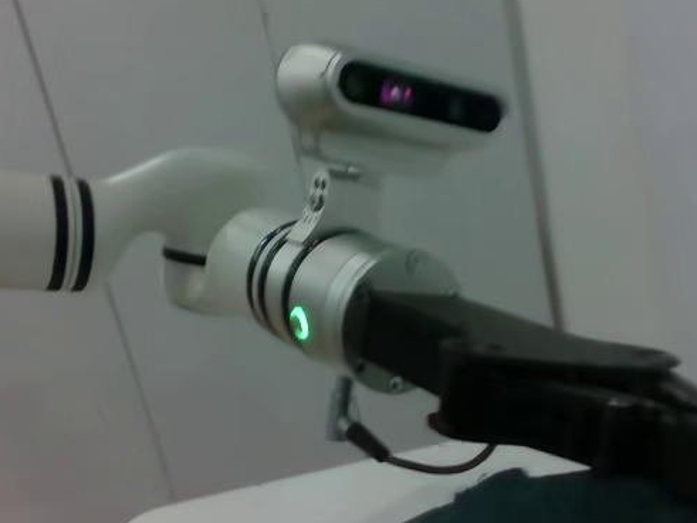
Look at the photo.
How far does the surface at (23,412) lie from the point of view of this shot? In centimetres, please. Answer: 150.3
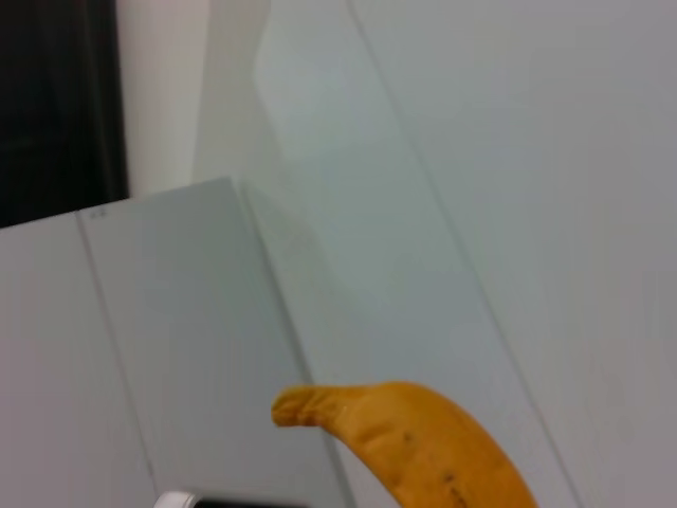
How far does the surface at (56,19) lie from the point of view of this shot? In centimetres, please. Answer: 280.6
